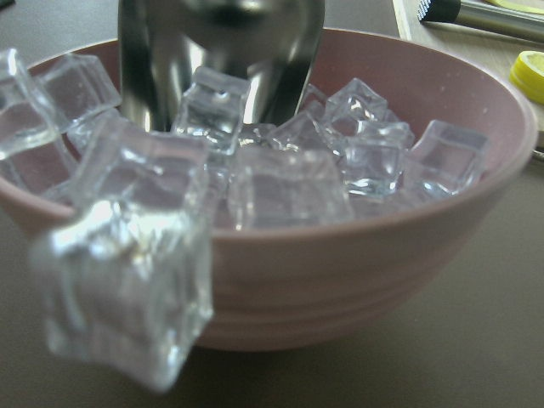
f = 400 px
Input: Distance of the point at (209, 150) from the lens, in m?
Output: Approx. 0.15 meters
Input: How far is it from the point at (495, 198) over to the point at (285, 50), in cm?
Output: Approx. 12 centimeters
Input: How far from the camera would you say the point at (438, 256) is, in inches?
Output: Approx. 5 inches
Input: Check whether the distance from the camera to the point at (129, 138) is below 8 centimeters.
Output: No
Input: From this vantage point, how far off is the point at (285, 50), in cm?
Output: Approx. 19 centimeters
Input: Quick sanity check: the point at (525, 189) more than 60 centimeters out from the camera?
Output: No
